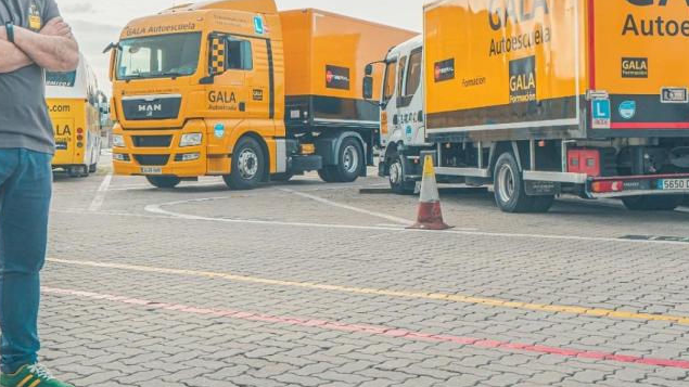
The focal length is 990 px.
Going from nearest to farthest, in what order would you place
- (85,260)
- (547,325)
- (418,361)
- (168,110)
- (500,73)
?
(418,361)
(547,325)
(85,260)
(500,73)
(168,110)

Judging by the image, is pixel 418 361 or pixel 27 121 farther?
pixel 418 361

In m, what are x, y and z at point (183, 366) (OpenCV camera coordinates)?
(-0.74, 0.80, 4.57)

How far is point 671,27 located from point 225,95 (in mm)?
9113

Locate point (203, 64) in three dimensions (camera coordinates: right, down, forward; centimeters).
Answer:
(-257, -235, 1786)

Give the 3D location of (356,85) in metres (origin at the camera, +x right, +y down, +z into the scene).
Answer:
(0.26, -2.41, 21.96)

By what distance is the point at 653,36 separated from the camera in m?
11.3

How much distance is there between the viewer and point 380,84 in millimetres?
22873

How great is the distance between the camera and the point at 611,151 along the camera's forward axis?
38.0 ft

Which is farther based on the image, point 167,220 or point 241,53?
point 241,53

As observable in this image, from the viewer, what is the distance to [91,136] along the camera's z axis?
29.2 m

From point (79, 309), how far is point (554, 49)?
734cm

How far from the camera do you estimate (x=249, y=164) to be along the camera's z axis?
19.2 m

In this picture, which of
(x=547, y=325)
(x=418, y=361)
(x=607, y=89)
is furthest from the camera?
(x=607, y=89)

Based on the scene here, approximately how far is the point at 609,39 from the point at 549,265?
13.4ft

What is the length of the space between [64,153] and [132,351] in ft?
70.6

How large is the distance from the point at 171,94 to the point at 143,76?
2.71ft

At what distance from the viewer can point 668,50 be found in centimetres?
1135

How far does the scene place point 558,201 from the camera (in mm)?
15887

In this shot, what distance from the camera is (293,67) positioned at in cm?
2064

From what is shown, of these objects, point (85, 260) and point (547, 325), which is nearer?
point (547, 325)

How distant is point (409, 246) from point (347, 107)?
12840 millimetres

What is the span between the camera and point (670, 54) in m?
11.4
